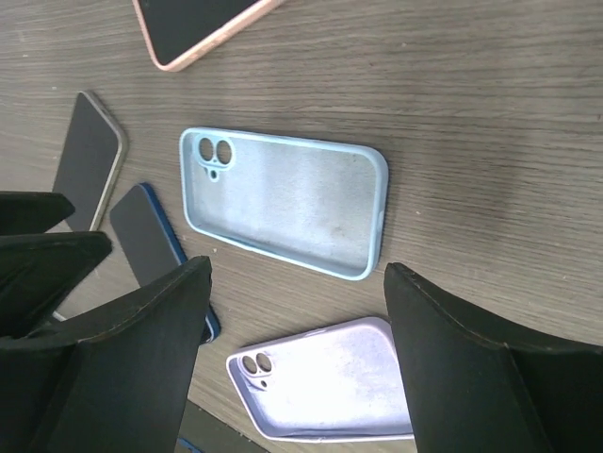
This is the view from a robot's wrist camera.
Measured against the phone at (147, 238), does the light blue case at (300, 202) sit left or right in the frame?
1: right
2: left
Answer: 1
Looking at the gripper camera image, is the light blue case at (300, 202) narrower than 50 mm?
1: No
2: Yes
Answer: 1
